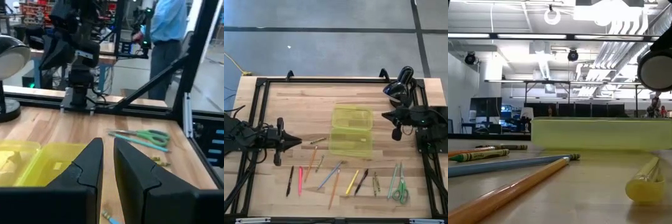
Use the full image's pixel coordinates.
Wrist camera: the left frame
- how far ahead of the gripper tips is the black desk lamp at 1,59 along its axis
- roughly 39cm
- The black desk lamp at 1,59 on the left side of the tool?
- yes
